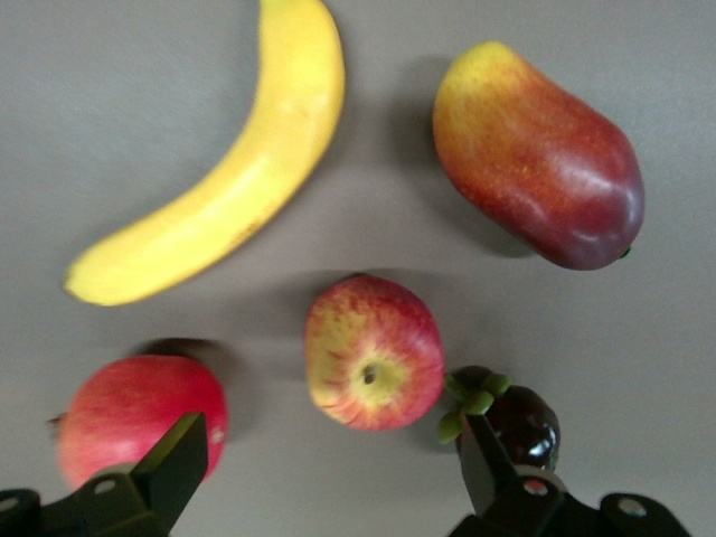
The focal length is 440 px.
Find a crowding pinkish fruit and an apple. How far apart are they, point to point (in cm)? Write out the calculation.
Crowding pinkish fruit: pixel (134, 413), depth ≈ 19.6 cm
Apple: pixel (374, 352), depth ≈ 19.4 cm
Offset in the image plane ≈ 11.3 cm
Depth offset = 19.6 − 19.4 = 0.2 cm
Distance = √(offset in the image plane² + depth offset²) = √(11.3² + 0.2²) = 11.3 cm
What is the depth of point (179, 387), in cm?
21.3
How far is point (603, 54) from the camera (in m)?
0.218
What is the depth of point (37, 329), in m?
0.243
